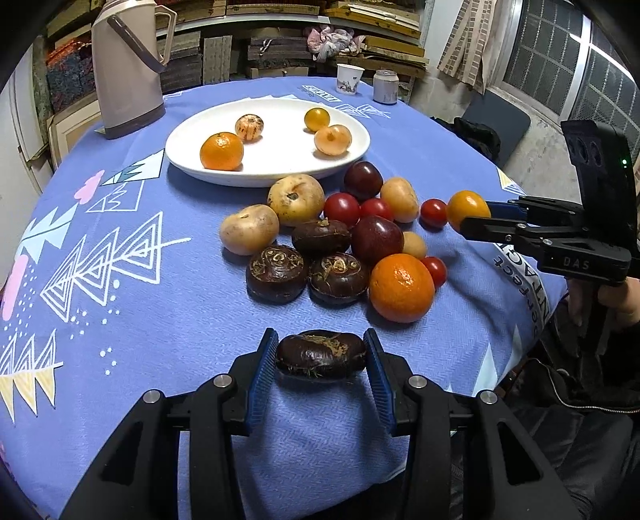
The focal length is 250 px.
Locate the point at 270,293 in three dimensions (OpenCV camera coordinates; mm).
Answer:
(-32, 13, 153)

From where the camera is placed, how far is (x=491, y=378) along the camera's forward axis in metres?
0.139

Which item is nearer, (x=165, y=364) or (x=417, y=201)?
(x=165, y=364)

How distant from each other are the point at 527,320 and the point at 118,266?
37.8cm

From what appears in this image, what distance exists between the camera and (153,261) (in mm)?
169

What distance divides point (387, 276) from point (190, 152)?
271 millimetres

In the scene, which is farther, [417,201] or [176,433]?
[417,201]

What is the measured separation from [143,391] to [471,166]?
1.720 ft

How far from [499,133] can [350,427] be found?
1.558m

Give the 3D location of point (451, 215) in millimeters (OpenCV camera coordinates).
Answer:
(102, -45, 170)

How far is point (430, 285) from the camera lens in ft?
0.478

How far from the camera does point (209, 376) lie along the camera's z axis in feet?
0.415

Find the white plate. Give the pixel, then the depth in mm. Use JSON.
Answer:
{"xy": [276, 176], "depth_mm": 196}

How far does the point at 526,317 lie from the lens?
0.568ft

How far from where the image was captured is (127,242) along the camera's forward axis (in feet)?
0.578

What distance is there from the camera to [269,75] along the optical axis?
1.079 m

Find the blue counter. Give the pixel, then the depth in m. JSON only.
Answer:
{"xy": [120, 320], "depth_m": 0.135}

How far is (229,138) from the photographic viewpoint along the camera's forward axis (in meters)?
0.210

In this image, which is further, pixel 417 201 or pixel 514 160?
pixel 514 160
